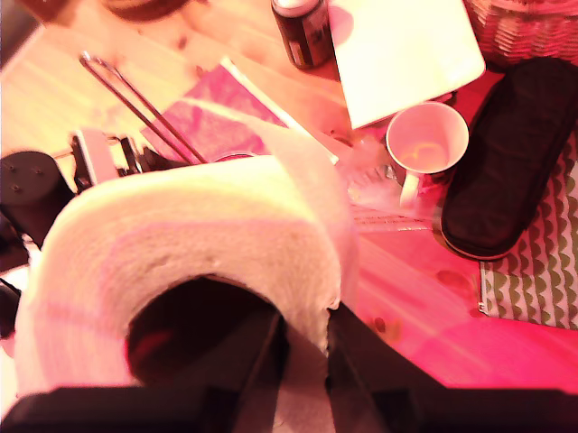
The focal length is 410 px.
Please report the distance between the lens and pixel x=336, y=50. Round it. Around 52 cm
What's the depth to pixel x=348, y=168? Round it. Around 52 cm
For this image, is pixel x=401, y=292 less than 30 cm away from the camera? Nope
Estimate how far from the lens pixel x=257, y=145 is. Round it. Around 56 cm
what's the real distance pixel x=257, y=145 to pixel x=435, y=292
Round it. Around 30 cm
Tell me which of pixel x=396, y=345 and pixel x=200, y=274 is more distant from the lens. Pixel x=396, y=345
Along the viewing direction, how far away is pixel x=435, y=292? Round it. Around 46 cm
